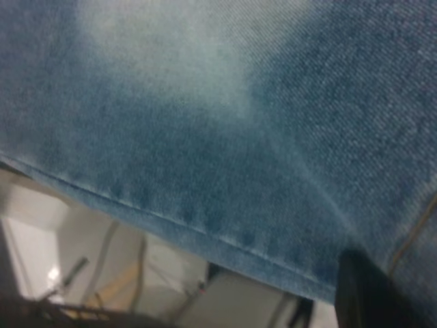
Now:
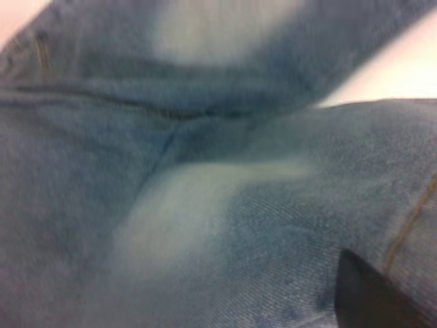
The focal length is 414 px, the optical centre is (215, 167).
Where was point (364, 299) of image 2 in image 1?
on the gripper
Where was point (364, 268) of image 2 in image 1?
on the gripper
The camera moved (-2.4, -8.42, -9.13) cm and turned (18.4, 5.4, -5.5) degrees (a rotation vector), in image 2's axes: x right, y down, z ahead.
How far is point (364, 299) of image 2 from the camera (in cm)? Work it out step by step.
Same point in image 1: it moves with the camera, so can't triangulate
Estimated depth ≈ 9.5 cm
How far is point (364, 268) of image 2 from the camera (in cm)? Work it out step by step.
Same point in image 1: it moves with the camera, so can't triangulate
Estimated depth ≈ 10.9 cm
